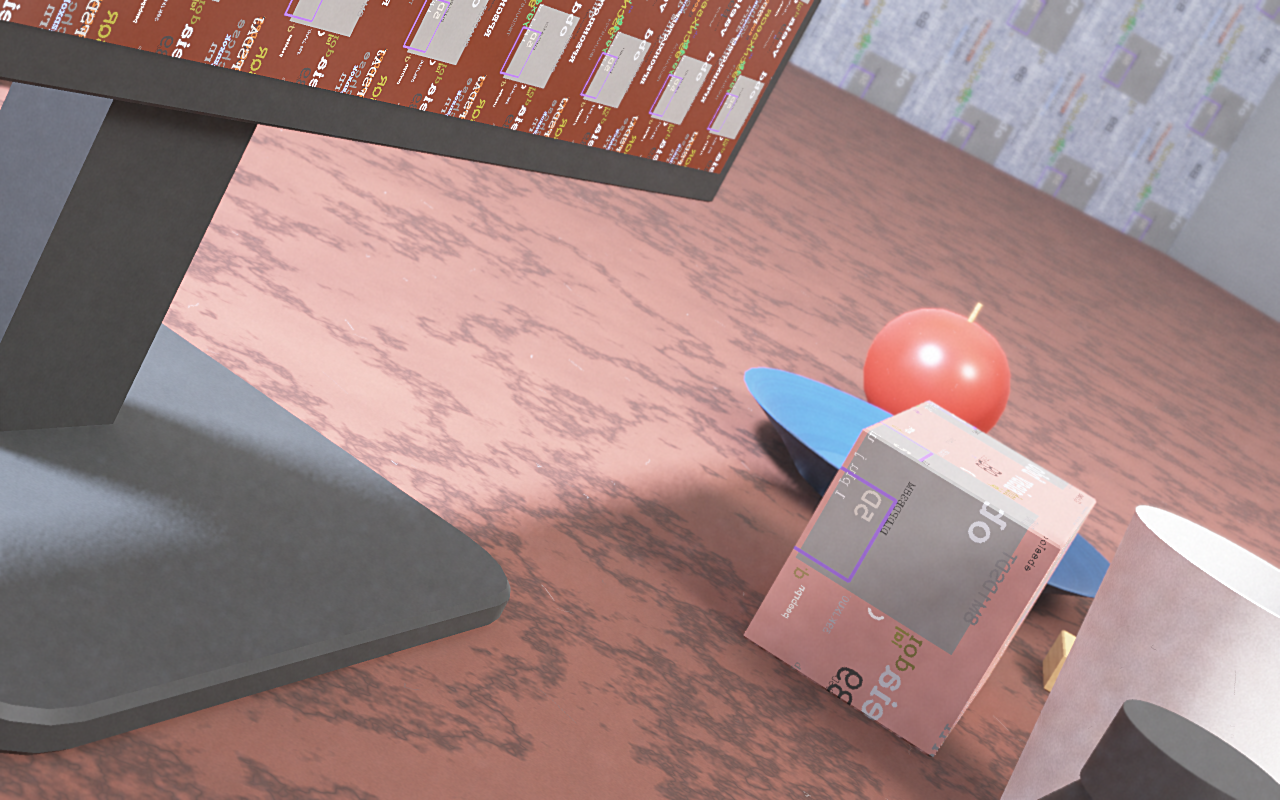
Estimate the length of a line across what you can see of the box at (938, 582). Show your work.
True span ≈ 6.9 cm
Opposite edges: (817, 508), (1016, 630)
Span in the image = √((1016 − 817)² + (630 − 508)²) = 233 px
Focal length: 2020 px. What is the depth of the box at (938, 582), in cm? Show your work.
Depth = focal length × true span ÷ span in the image = 2020 × 6.9 ÷ 233 = 59.8 cm
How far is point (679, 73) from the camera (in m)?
0.64
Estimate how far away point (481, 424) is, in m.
0.69
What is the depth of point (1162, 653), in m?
0.52
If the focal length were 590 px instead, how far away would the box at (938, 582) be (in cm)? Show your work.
Depth = focal length × true span ÷ span in the image = 590 × 6.9 ÷ 233 = 17.5 cm
